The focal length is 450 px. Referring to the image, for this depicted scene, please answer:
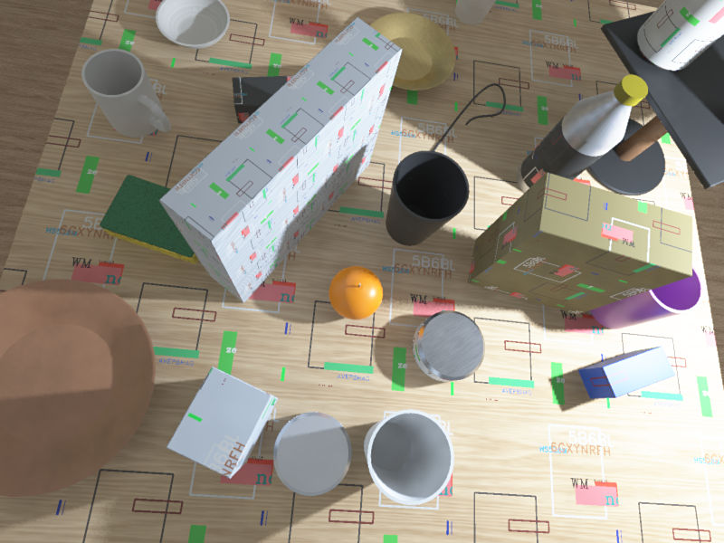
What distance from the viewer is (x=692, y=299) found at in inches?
20.71

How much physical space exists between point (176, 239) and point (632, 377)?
57.5 cm

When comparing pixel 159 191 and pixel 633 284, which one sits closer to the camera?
pixel 633 284

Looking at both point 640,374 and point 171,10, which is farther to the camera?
point 171,10

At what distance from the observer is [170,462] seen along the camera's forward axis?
0.492m

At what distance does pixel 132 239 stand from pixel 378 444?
1.253 ft

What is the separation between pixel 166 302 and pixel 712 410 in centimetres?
72.4

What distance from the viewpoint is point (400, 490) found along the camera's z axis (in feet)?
1.448

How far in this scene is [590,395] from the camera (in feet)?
1.885

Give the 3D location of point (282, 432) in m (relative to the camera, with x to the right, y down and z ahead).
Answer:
(-0.086, 0.175, 0.485)

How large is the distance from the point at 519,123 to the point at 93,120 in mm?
612

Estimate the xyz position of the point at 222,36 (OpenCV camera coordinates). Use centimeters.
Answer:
(-19.9, -33.4, 63.4)

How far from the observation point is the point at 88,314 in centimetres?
51.6

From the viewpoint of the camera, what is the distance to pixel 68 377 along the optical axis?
19.64 inches

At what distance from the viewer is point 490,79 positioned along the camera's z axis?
708 millimetres

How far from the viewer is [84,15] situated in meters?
1.585

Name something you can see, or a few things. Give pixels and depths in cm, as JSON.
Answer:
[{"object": "bottle", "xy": [583, 134], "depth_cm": 51.9}, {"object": "plate", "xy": [419, 50], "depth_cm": 70.0}, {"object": "sponge", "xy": [145, 219], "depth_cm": 53.5}]

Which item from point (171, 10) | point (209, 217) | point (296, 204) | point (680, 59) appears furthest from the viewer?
point (171, 10)
